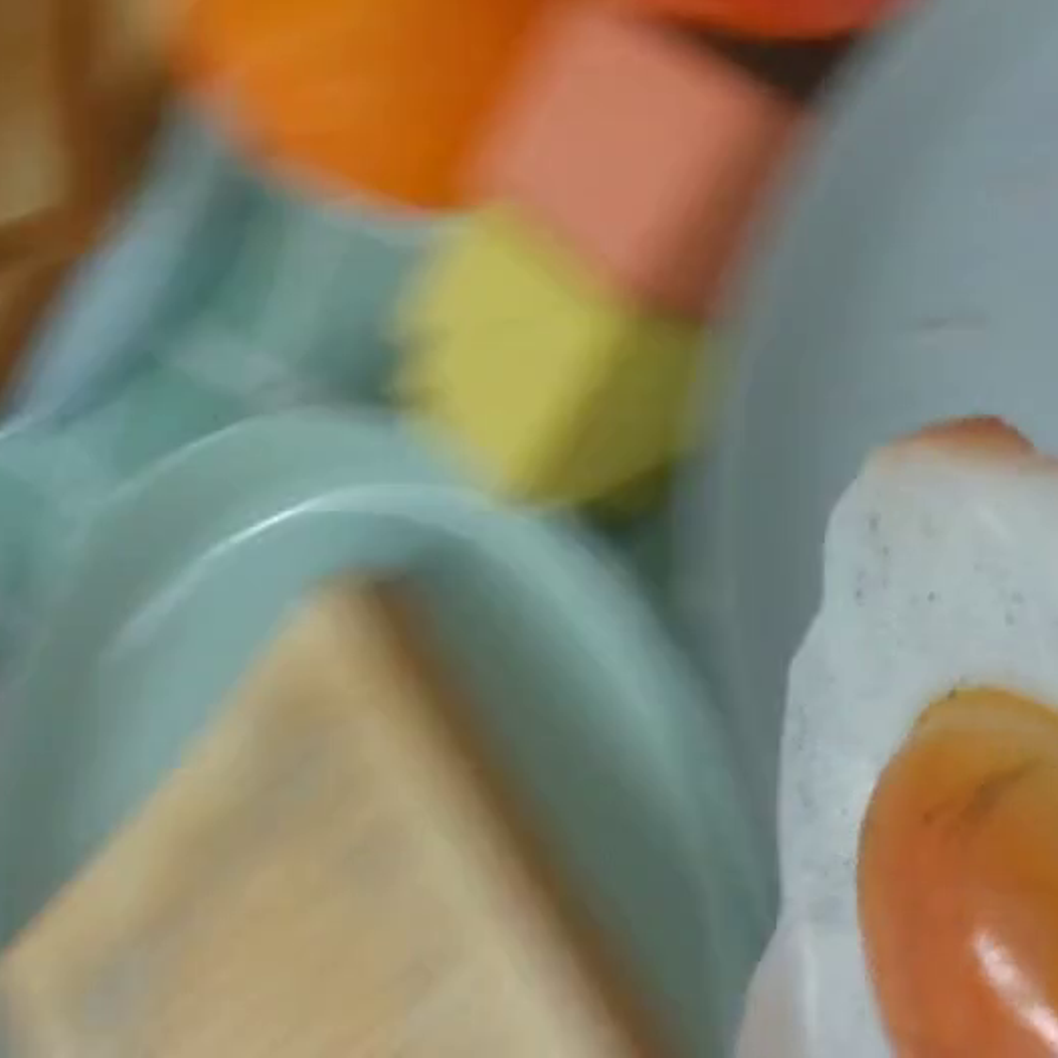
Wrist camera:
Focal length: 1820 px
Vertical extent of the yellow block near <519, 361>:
0.038m.
